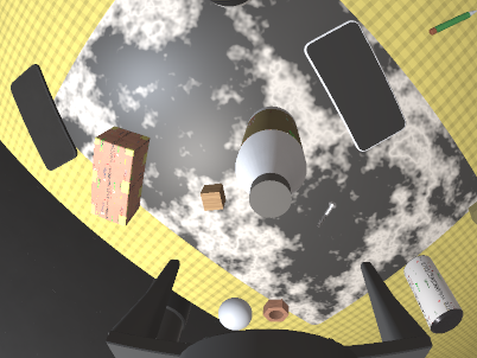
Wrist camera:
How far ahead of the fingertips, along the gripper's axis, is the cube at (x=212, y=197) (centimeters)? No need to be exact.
Roughly 23 centimeters ahead of the tips.

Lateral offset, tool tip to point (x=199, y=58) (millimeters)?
Best guess: 86 millimeters to the left.

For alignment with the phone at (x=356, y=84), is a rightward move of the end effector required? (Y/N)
Y.

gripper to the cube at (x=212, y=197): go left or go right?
I'd say left.

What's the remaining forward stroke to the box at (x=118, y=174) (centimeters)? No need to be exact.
Roughly 20 centimeters ahead of the tips.

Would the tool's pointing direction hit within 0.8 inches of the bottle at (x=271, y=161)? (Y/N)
Y.

